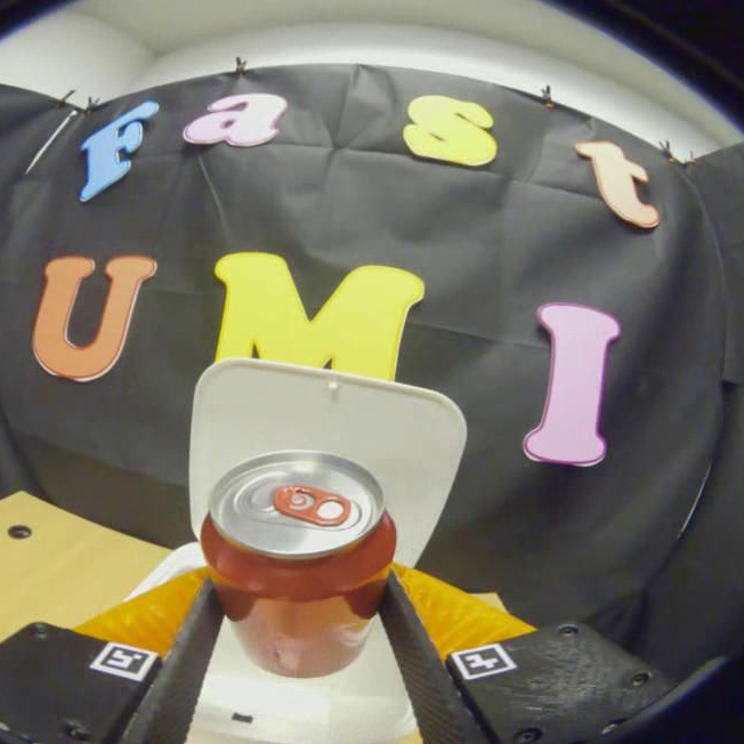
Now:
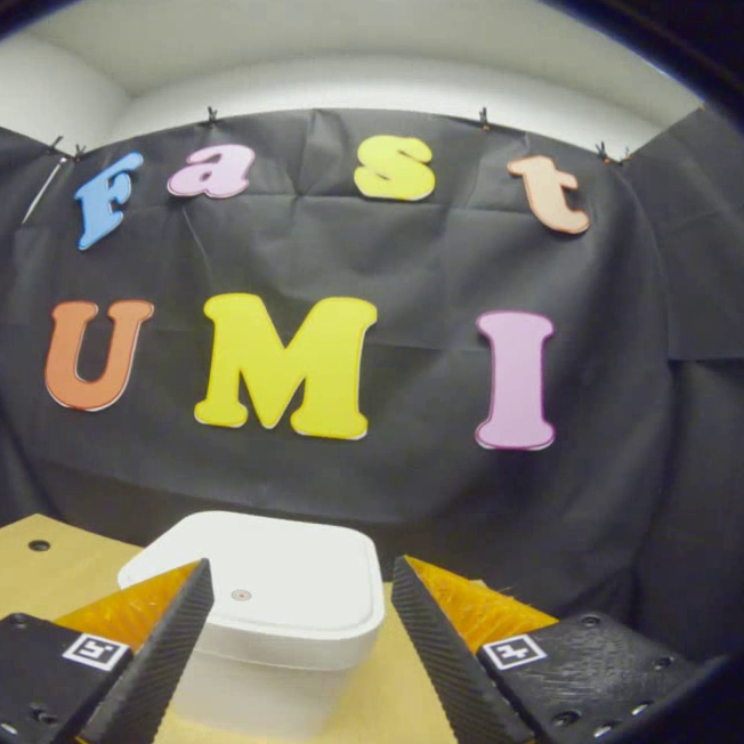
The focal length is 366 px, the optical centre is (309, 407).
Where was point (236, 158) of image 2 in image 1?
[265, 106]
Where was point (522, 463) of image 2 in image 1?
[564, 478]
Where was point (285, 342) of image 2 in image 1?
[311, 314]
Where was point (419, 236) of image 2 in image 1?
[476, 206]
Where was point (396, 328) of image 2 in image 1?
[444, 308]
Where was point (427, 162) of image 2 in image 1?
[487, 128]
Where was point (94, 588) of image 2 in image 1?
[83, 581]
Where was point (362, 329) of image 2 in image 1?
[405, 305]
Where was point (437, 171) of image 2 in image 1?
[498, 139]
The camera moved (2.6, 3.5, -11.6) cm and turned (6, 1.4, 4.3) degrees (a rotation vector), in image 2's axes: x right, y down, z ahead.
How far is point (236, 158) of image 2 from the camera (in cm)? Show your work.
In image 1: (265, 106)
Lens distortion: too large to triangulate
Estimated depth ≈ 72.3 cm
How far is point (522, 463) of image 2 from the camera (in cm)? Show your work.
In image 1: (564, 478)
Lens distortion: too large to triangulate
Estimated depth ≈ 62.2 cm
